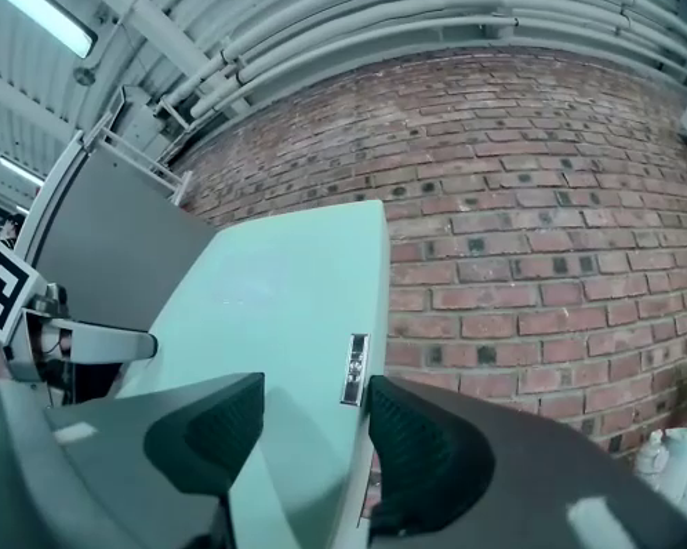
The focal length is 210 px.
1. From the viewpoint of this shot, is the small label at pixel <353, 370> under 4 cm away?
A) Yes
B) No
B
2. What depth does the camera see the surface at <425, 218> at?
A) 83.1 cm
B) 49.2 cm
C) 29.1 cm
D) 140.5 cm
B
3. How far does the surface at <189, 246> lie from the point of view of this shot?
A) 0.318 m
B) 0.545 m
B
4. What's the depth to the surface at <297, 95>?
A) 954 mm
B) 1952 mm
A
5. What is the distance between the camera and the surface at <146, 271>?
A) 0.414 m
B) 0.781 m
A
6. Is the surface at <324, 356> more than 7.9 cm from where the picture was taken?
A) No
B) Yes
B
